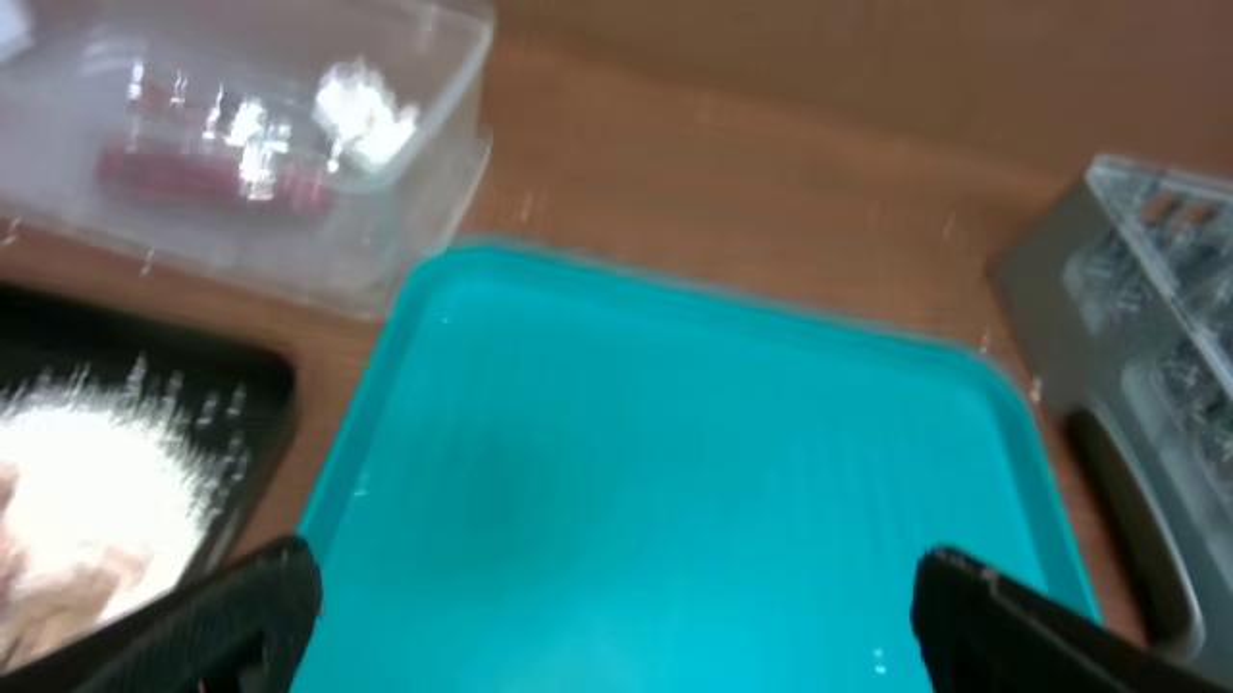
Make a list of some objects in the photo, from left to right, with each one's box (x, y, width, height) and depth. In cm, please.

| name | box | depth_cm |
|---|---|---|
| clear plastic container | [0, 0, 493, 318] | 29.6 |
| black tray | [0, 283, 295, 300] | 31.4 |
| red object | [96, 141, 235, 77] | 31.2 |
| turquoise plastic tray | [295, 246, 801, 447] | 33.1 |
| clear plastic container | [1085, 156, 148, 350] | 49.2 |

